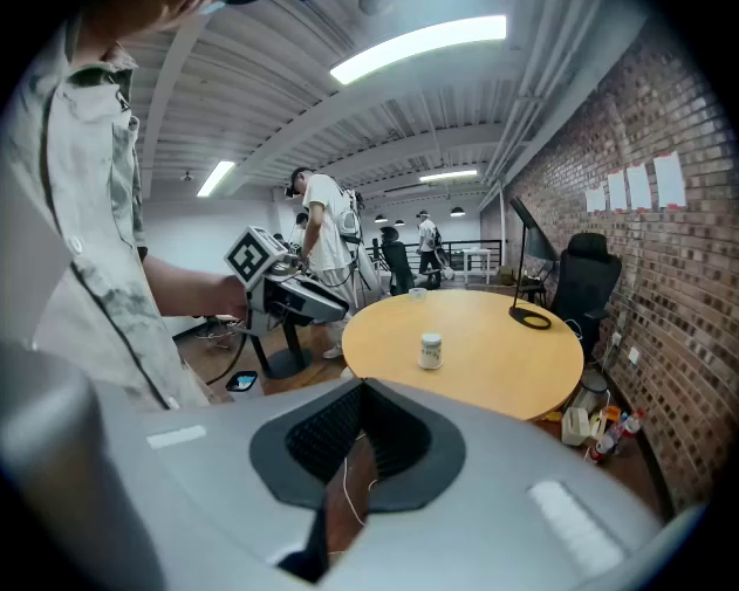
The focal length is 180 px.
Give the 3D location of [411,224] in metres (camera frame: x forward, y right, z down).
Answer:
(5.141, 1.299, -2.194)

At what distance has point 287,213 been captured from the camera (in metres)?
4.164

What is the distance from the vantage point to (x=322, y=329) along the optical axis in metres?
2.402

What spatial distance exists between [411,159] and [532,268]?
10.530 feet

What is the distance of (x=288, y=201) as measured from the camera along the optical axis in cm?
413.7

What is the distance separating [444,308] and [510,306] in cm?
34.7

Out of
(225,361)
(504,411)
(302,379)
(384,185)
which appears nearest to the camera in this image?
(504,411)

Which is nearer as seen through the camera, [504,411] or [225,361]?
[504,411]

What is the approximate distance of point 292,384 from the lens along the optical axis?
4.582 feet

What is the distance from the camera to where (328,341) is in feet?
6.845

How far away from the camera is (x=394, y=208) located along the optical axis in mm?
5131

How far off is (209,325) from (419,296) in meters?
3.741

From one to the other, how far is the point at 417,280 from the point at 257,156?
2.979 m

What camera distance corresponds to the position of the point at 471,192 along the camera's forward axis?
13.519 feet

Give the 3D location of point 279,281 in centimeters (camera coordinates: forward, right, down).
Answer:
(22.0, -12.0, -1.8)

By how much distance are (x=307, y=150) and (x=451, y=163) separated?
3.184m

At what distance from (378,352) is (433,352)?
186 mm

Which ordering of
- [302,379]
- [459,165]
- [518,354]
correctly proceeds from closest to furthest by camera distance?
[518,354], [302,379], [459,165]

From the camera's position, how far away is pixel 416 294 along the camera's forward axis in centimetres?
102.9

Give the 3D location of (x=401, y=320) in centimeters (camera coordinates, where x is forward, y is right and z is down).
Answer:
(78.7, 14.2, 11.1)

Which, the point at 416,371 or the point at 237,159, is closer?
the point at 416,371

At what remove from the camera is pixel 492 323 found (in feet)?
2.102

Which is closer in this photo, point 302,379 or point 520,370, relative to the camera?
point 520,370
